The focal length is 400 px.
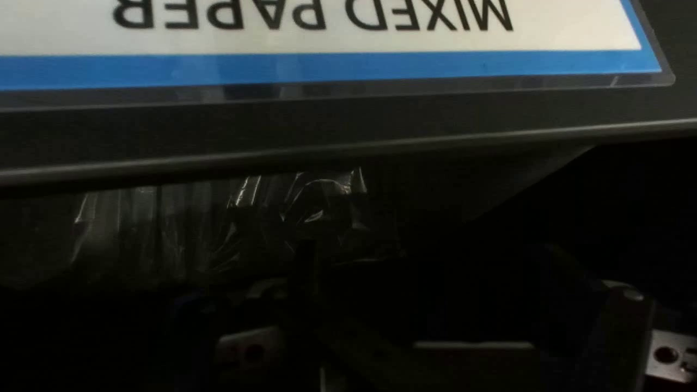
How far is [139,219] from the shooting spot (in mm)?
436

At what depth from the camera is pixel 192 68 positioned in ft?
0.401

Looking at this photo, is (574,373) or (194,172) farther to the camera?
(194,172)

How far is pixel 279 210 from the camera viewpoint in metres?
0.502

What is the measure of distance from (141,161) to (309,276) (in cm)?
6.0

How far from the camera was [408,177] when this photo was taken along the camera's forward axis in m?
0.461

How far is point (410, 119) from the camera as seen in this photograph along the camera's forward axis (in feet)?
0.454

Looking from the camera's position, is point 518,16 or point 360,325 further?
point 518,16

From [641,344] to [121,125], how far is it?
14.1 centimetres

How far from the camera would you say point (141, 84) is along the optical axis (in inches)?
4.60

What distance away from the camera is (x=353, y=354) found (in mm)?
84

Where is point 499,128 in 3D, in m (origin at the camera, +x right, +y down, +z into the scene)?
(0.055, -0.026, 0.148)

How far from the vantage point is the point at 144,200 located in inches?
17.40

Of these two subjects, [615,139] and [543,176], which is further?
[543,176]

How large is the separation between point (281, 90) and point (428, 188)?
12.77 inches

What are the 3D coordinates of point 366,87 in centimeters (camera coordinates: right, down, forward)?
(0.6, -3.8, 13.7)

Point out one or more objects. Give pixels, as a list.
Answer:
- clear liner (316,209)

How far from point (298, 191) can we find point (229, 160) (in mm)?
388
